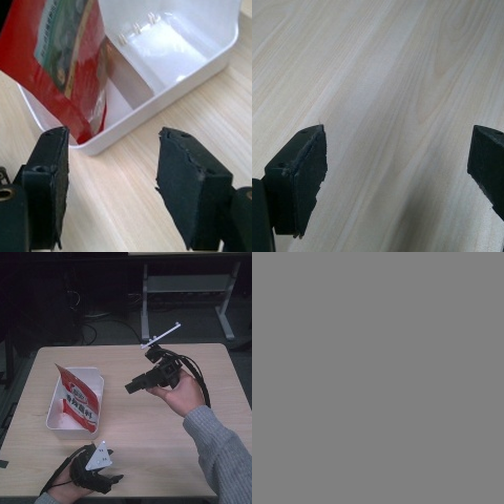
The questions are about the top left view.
[request] Which is nearer to the camera, would you say: the surface at <104, 76> or the bag at <56, 52>?
[reply] the bag at <56, 52>
[request] How far back from the surface at <66, 100> is the surface at <151, 4> along the optical axis (inches)?
[reply] 6.0 inches
[request] What's the depth to the surface at <225, 7> (inches)?
[reply] 11.9 inches
[request] Need to know if the surface at <47, 194> is further from the camera than the surface at <84, 208>.
[reply] nope
[request] What's the depth of the surface at <130, 0> in this frame (inches)?
[reply] 14.3 inches
[request] how far apart the surface at <130, 0> and the surface at <84, 208>
In inches, please.
[reply] 10.6 inches
